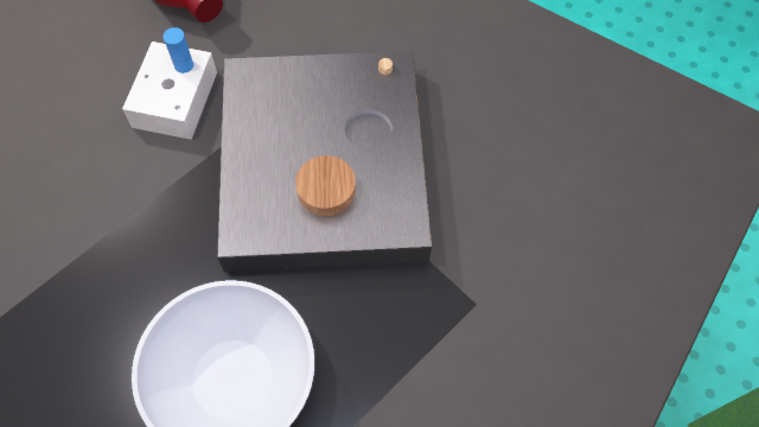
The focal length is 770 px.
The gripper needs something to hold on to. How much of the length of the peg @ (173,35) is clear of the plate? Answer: About 0.041 m
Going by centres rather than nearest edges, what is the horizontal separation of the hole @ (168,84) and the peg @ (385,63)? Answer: About 0.194 m
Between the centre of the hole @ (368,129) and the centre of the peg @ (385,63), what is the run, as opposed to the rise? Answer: About 0.066 m
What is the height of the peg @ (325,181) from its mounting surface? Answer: About 0.014 m
